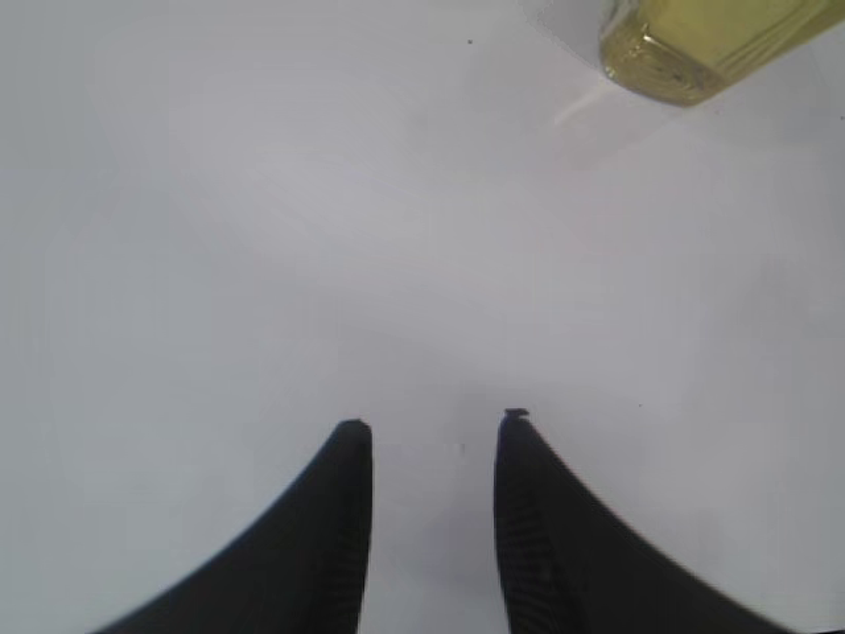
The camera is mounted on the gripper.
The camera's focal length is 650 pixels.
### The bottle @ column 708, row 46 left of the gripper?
no

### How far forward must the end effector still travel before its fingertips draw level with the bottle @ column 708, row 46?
17.4 cm.

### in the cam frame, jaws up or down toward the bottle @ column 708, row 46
Up.

